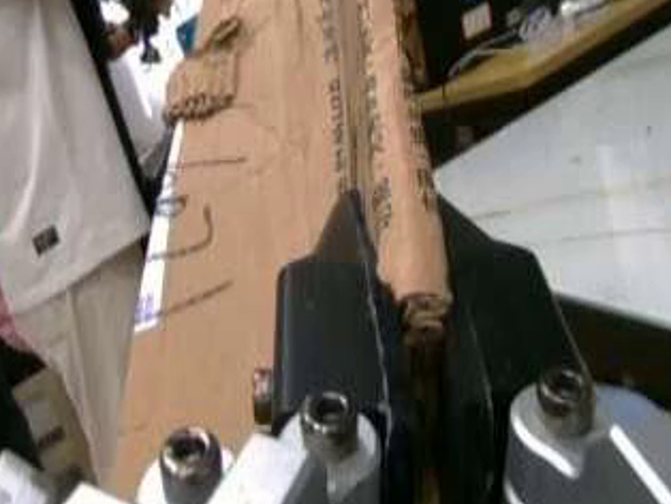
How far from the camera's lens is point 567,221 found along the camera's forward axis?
21.85 inches

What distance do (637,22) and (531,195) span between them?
113.1 centimetres

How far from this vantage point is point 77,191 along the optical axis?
4.386 ft

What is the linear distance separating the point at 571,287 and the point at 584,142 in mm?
308

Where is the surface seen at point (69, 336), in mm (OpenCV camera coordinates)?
(-527, 124, 1363)

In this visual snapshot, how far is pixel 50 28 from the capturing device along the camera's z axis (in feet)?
4.26

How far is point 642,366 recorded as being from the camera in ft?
1.29

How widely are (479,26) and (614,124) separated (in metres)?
1.33

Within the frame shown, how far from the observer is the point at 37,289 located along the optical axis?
1332mm

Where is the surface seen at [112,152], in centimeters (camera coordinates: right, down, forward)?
(-45.1, -15.2, 138.6)

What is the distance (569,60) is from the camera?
1536 mm

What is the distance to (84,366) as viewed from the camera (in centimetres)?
138.3

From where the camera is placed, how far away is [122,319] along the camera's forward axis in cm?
138.8

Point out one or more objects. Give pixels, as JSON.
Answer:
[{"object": "cardboard", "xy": [278, 122]}]
